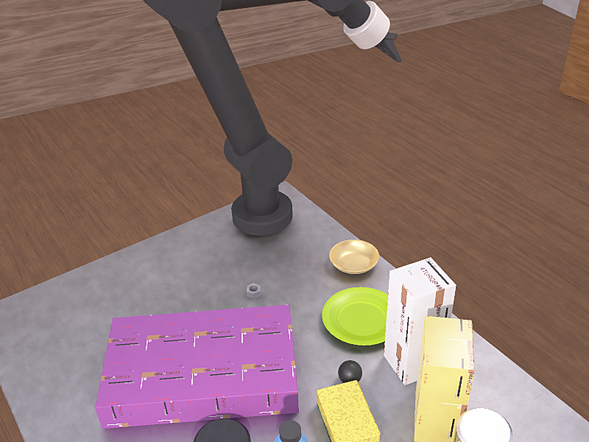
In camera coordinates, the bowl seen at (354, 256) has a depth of 1350mm.
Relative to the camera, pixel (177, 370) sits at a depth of 1071mm.
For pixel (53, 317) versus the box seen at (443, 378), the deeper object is pixel (53, 317).
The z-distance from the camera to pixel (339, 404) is 1028mm.
